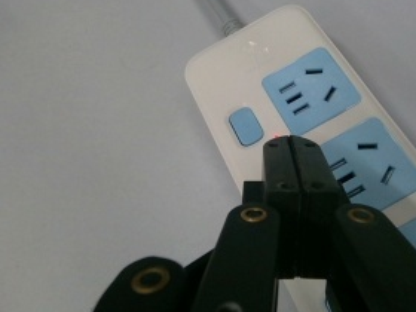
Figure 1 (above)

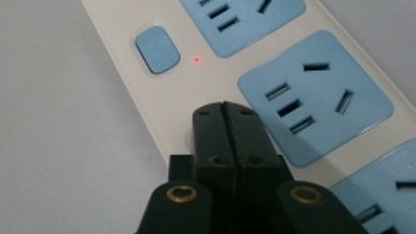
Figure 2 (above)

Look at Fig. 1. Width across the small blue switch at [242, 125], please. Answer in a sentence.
It's about 11 millimetres across.
